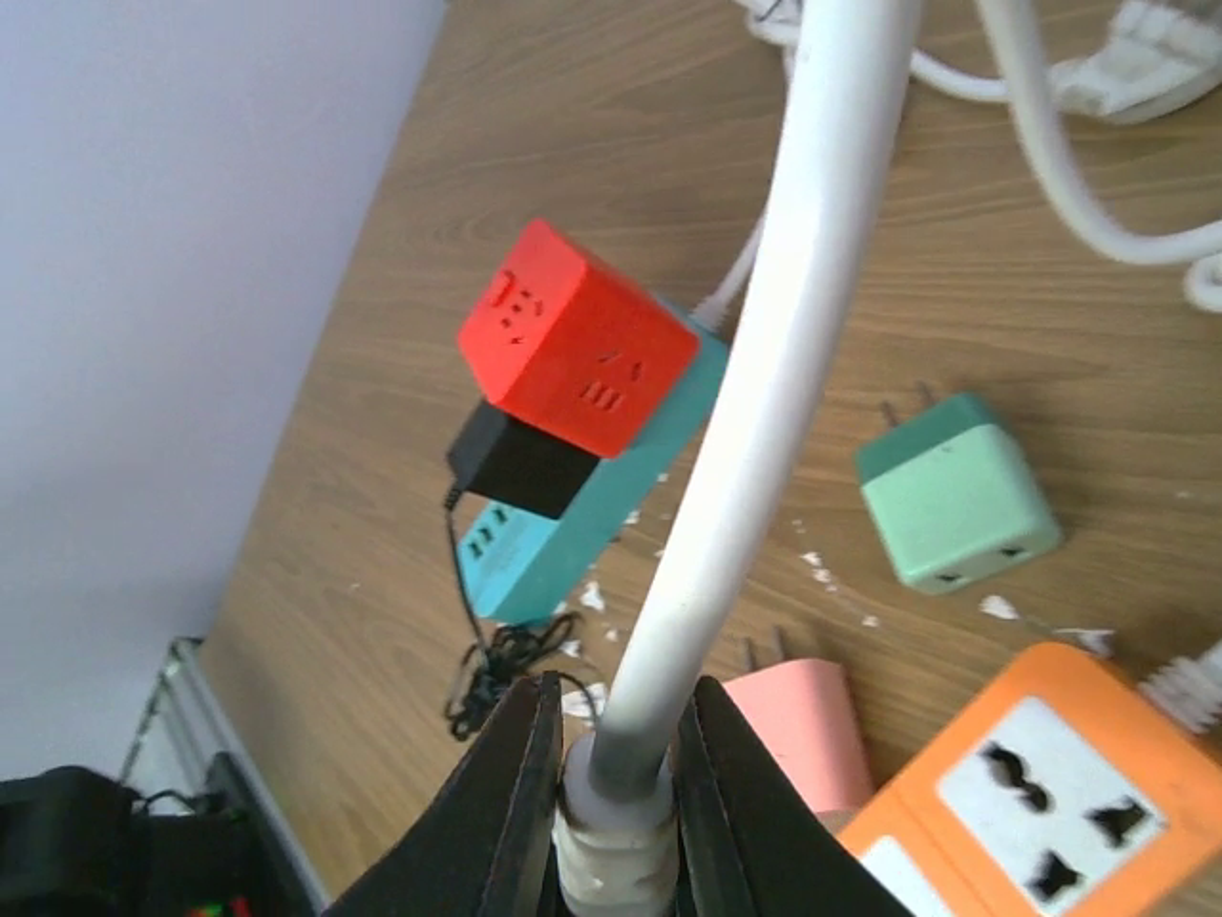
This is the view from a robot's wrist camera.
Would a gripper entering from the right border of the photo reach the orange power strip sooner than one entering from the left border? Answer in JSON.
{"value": "yes"}
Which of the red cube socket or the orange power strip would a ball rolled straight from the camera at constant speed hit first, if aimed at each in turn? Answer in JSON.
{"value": "the orange power strip"}
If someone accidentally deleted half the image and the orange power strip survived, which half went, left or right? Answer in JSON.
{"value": "left"}
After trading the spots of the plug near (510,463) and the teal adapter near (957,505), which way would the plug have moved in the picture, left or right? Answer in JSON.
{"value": "right"}
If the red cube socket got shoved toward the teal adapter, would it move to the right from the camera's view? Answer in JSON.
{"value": "yes"}
